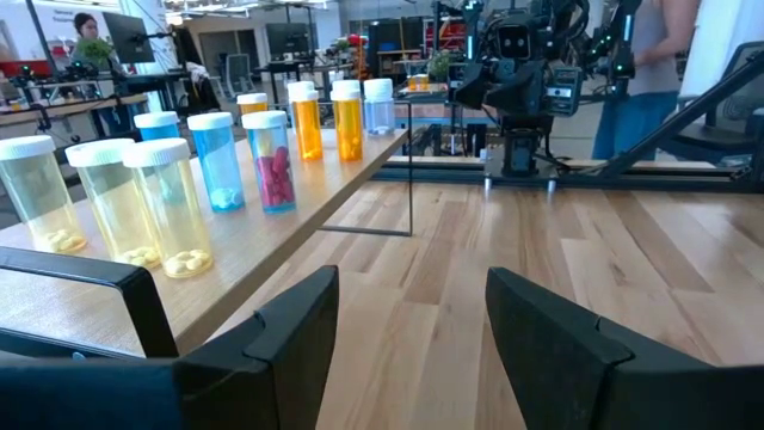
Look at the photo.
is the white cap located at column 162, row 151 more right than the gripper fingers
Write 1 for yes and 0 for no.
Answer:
0
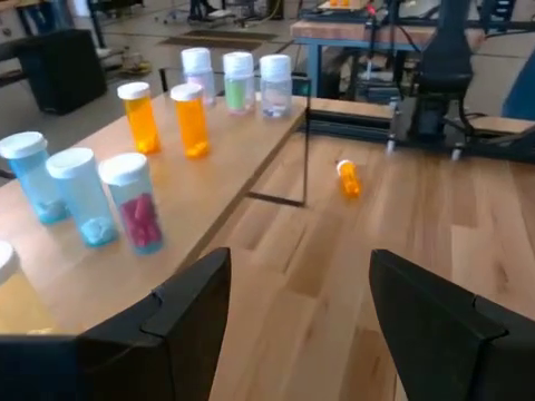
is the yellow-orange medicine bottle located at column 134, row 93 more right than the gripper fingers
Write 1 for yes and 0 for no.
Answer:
0
